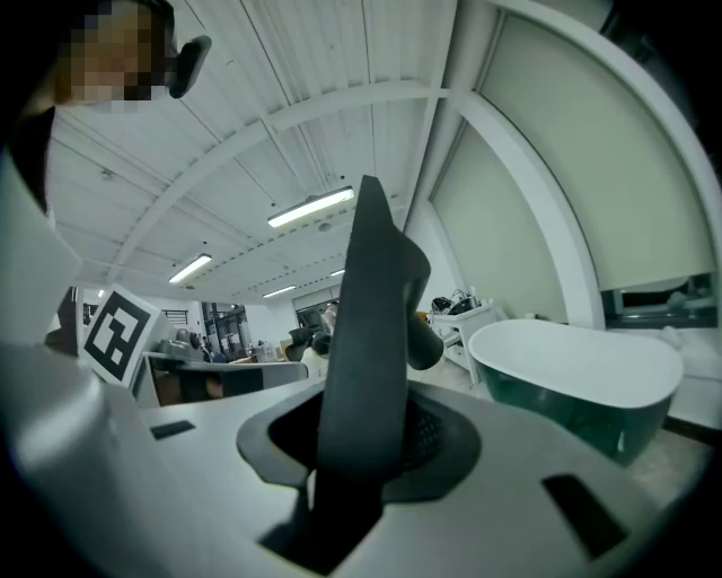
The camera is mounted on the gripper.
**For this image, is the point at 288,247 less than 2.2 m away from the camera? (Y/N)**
N

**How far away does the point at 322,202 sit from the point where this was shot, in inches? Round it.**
Roughly 75 in.

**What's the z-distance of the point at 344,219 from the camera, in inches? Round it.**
Around 110 in.

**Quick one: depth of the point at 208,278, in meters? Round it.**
Roughly 3.02 m from the viewpoint.

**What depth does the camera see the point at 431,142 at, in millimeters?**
The point at 431,142 sits about 1566 mm away.

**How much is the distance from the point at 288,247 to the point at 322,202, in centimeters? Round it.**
I'd say 179 cm.

